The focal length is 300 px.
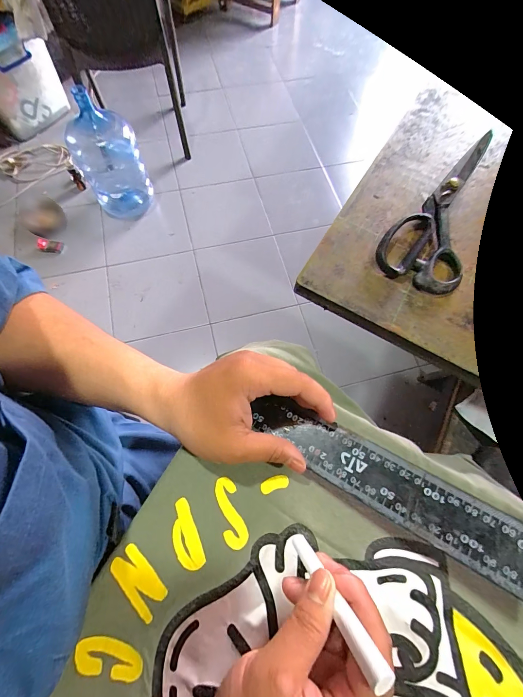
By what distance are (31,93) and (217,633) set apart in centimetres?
272.7

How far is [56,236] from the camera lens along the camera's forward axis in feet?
5.348

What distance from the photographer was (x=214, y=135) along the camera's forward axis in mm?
1856

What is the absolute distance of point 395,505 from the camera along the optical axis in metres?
0.188

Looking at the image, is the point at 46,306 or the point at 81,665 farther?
the point at 46,306

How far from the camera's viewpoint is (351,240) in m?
0.312

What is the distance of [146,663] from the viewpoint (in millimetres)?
178

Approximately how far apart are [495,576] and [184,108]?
2664 mm

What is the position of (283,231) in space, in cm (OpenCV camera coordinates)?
(11.9, -63.4, 161.0)

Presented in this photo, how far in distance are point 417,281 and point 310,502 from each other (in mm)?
223

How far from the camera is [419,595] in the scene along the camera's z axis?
197 millimetres

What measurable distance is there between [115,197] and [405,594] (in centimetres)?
179.1

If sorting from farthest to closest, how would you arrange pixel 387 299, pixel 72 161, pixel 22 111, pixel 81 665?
pixel 22 111 > pixel 72 161 > pixel 387 299 > pixel 81 665

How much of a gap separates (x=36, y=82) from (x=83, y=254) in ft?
3.773

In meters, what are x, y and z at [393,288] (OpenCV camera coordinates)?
(0.131, -0.059, 0.294)

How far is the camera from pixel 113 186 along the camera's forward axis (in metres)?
1.492

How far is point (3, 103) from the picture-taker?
5.697 feet

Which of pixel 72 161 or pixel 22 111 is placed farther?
pixel 22 111

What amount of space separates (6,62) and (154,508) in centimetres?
269.3

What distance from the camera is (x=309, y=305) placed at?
4.730ft

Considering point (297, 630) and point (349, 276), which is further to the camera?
point (349, 276)

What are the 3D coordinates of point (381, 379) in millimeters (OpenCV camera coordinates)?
(521, 136, 1293)

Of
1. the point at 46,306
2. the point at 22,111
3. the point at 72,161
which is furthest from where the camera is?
the point at 22,111
